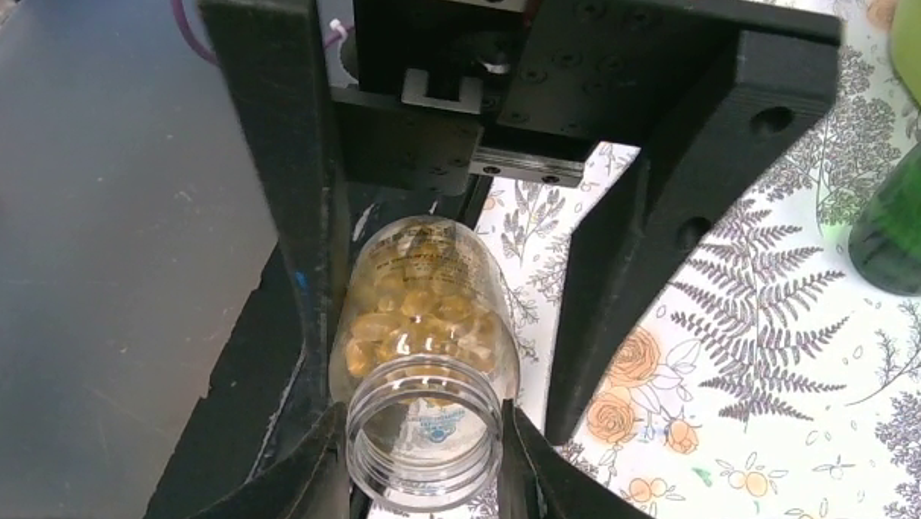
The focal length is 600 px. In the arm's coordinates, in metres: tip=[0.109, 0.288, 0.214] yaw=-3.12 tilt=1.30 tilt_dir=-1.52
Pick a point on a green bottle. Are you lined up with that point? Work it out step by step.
Green bottle: at (885, 235)
Spot straight below the gripper: (429, 421)
Gap right in the image ≈ 0.232 m
Gap up in the image ≈ 0.146 m
Image right, in the arm's axes = (cos(yaw), sin(yaw)) = (cos(-3.12), sin(-3.12)) = (-1.000, -0.022)
Image up, in the arm's axes = (-sin(yaw), cos(yaw)) = (0.022, -1.000)
Move = gap right × image right + gap up × image up = 0.232 × (-1.000, -0.022) + 0.146 × (0.022, -1.000) = (-0.229, -0.151) m
Target = tip + move = (0.109, 0.288) + (-0.229, -0.151) = (-0.120, 0.137) m
Distance to move = √((-0.229)² + (-0.151)²) = 0.274 m
Lined up (within 0.02 m)? 0.274 ≥ 0.02, so no
